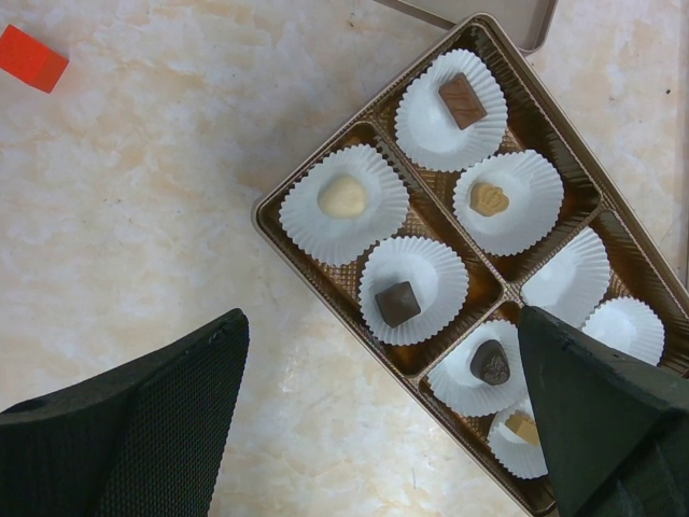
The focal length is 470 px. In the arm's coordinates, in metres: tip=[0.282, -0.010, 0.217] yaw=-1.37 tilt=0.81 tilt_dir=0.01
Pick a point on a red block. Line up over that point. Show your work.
Red block: at (28, 59)
Spot straight below the gripper: (332, 267)
Error right in the picture ≈ -0.180 m
Error up in the picture ≈ 0.125 m
Picture right, in the arm's axes = (cos(yaw), sin(yaw)) = (cos(-1.37), sin(-1.37)) = (0.199, -0.980)
Picture up, in the arm's axes = (-sin(yaw), cos(yaw)) = (0.980, 0.199)
Move = error right · picture right + error up · picture up = -0.180 · (0.199, -0.980) + 0.125 · (0.980, 0.199) = (0.087, 0.201) m
New position = tip + move = (0.282, -0.010) + (0.087, 0.201) = (0.369, 0.191) m
Distance to move = √(0.087² + 0.201²) = 0.219 m
Lined up already (within 0.02 m)? 0.219 ≥ 0.02, so no
